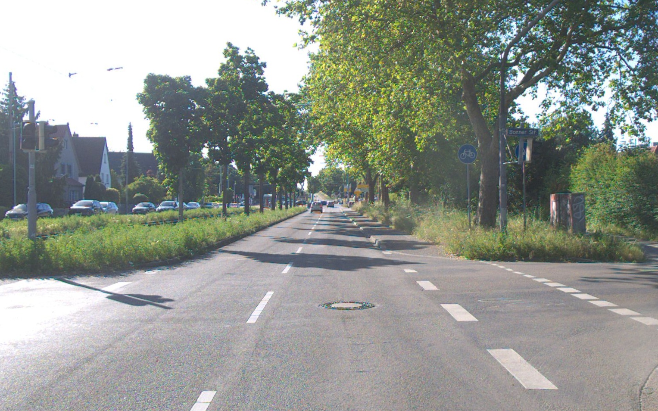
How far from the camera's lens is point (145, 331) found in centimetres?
794

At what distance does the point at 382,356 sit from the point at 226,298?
4.56 m

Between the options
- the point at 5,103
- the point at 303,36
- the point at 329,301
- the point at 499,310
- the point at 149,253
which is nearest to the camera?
the point at 499,310

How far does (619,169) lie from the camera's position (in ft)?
78.5

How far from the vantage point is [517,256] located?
1751 centimetres

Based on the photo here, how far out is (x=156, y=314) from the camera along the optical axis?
362 inches

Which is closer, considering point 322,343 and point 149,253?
point 322,343

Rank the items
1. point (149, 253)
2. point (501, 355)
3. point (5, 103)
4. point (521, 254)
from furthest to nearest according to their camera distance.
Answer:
point (5, 103)
point (521, 254)
point (149, 253)
point (501, 355)

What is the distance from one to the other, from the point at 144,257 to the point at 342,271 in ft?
15.2

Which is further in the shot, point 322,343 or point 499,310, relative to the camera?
point 499,310

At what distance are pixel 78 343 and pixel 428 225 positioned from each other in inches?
815

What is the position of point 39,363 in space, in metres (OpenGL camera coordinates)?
(-2.65, -1.38, -6.48)

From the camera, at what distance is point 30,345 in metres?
7.31

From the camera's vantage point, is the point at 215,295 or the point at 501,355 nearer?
the point at 501,355

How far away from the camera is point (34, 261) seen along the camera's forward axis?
1411 centimetres

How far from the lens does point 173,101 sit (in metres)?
22.8

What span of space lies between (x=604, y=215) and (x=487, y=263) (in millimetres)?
10319

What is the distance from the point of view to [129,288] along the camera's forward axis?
11.9m

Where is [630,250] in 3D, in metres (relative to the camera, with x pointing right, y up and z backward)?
(7.15, -1.03, -16.32)

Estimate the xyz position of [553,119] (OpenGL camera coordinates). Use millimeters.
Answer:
(8179, 2997, -25088)

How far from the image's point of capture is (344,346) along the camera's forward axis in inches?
281

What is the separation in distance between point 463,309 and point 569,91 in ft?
55.4

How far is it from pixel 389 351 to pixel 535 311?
3197 millimetres
